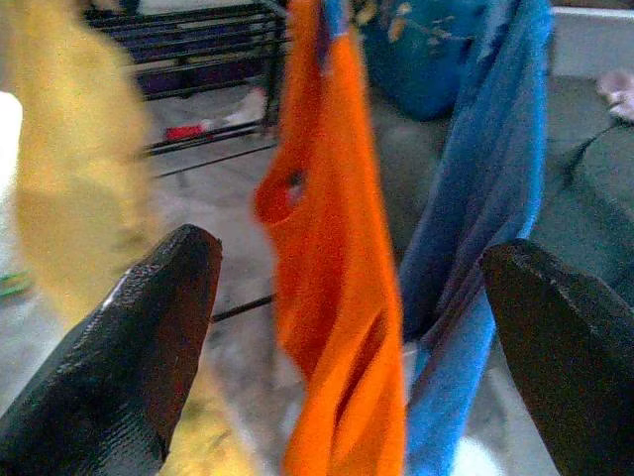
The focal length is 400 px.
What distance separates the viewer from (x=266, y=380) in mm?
866

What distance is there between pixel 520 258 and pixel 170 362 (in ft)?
0.237

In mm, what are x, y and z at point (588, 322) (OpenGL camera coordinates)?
(44, -15, -65)

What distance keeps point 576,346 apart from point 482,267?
0.036 metres

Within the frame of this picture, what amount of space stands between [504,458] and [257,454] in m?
0.469

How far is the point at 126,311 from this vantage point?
6.4cm

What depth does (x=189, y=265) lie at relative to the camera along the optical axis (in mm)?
80

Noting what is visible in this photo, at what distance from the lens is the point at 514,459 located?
2.507 ft

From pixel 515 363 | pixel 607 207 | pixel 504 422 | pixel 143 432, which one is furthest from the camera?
pixel 504 422

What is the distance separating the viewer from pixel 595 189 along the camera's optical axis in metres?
0.555

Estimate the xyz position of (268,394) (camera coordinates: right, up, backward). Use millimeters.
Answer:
(-94, -340, -846)

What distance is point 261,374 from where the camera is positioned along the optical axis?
2.862ft

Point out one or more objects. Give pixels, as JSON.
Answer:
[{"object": "blue cloth", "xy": [475, 219]}, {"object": "orange shirt", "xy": [332, 258]}]

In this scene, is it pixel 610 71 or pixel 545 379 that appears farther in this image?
pixel 610 71

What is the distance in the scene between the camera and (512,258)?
0.088 m

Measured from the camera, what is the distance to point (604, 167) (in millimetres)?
542

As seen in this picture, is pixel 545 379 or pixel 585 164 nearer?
pixel 545 379
